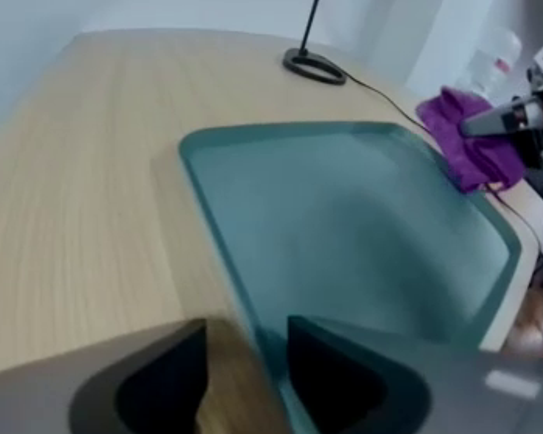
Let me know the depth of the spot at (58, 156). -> 12.6 centimetres.
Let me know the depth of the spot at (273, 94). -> 31.0 centimetres.
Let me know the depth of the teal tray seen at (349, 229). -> 16.9 centimetres.
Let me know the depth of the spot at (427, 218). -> 21.3 centimetres.
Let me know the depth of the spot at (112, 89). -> 20.6 centimetres.
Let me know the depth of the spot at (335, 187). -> 19.9 centimetres.
